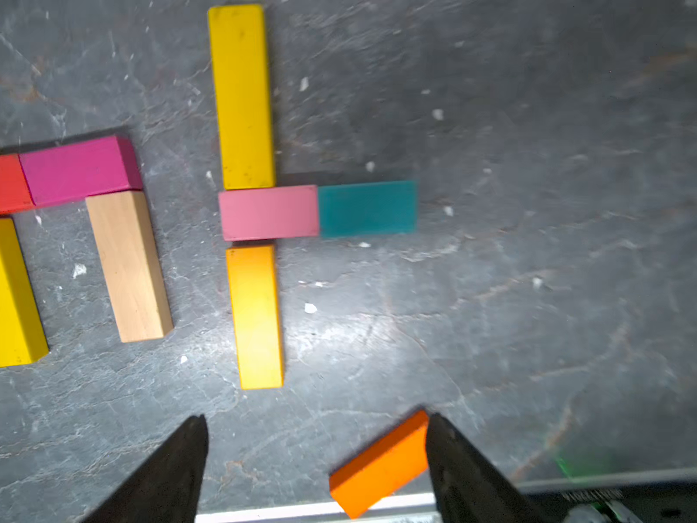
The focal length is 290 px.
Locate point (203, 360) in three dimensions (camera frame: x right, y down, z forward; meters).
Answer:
(-0.104, 0.065, 0.200)

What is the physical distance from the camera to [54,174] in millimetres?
155

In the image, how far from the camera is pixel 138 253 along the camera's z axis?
16.9 cm

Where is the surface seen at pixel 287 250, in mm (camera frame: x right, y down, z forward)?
(-41, -7, 191)

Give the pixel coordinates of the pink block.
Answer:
(267, 212)

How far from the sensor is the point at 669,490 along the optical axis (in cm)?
25.2

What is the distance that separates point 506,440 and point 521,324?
0.284ft

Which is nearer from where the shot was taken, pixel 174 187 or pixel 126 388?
pixel 174 187

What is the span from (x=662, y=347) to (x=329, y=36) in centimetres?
29.7

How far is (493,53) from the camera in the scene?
18.0 cm

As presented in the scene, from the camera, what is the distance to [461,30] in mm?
176

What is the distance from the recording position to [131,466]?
211mm

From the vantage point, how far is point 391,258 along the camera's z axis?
197mm

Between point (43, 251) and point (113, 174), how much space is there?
0.08m

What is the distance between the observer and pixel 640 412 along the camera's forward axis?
23.5cm

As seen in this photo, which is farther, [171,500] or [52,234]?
[52,234]

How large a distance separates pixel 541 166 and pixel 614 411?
17.9 cm

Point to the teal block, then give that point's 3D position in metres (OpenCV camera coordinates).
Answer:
[367, 208], at (0.010, -0.029, 0.177)

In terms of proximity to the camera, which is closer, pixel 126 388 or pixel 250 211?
pixel 250 211
